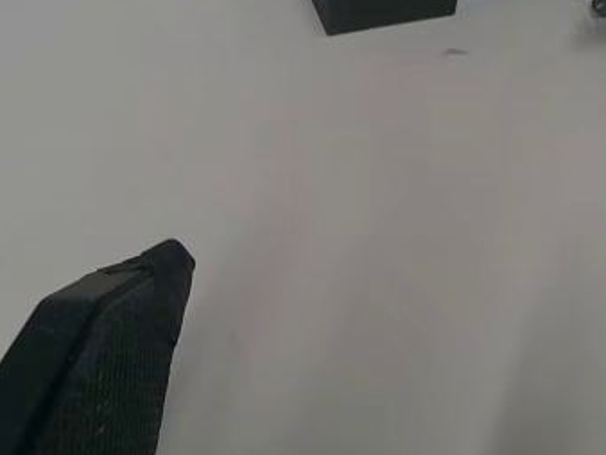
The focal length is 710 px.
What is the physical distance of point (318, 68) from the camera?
19.9cm

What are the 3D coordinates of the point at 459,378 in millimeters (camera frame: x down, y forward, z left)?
(32, 145, -33)

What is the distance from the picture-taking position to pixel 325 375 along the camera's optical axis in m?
0.146

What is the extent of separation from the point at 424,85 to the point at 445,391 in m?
0.090

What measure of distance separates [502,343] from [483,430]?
2.0 cm

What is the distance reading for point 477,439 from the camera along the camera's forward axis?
0.453ft

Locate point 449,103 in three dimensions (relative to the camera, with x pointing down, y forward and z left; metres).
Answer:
(-0.034, 0.191, -0.040)

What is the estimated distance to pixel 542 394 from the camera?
14.2 cm

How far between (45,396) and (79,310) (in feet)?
0.043

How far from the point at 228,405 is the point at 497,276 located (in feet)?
0.214

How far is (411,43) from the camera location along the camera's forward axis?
205mm

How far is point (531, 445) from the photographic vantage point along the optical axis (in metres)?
0.137

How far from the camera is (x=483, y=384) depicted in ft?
0.474

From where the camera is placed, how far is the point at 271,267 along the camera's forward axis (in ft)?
0.526

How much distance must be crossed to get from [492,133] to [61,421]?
5.67 inches

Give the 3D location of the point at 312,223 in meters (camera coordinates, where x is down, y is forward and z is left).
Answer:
(-0.001, 0.168, -0.003)

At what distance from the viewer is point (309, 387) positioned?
144 mm
